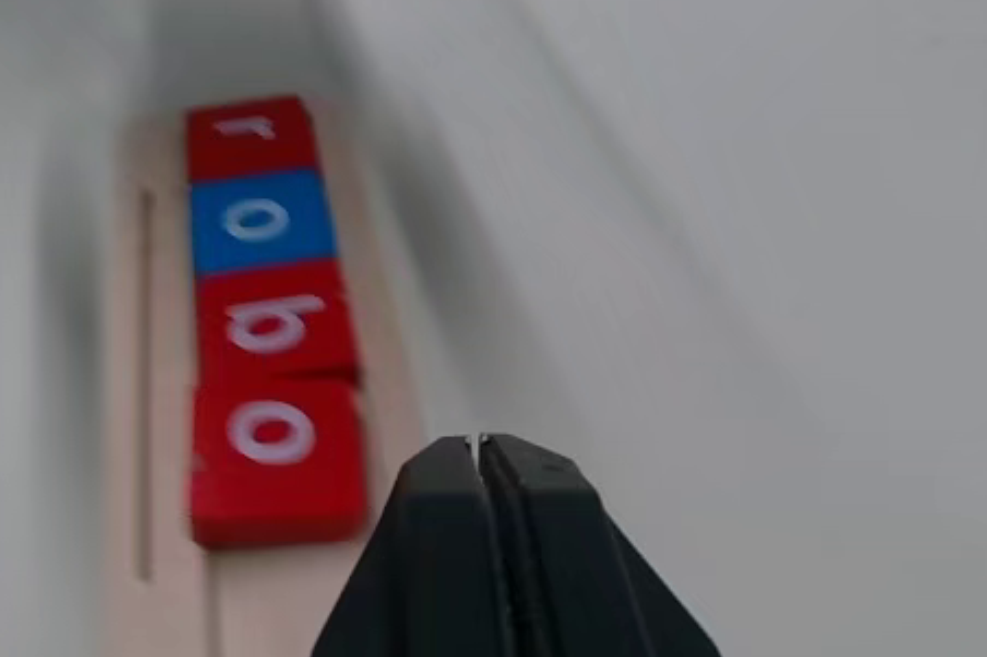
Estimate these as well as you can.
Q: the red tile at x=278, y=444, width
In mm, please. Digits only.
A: 31
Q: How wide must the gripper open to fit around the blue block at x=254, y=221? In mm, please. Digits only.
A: 31
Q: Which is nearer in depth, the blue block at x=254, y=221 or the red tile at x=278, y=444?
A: red tile
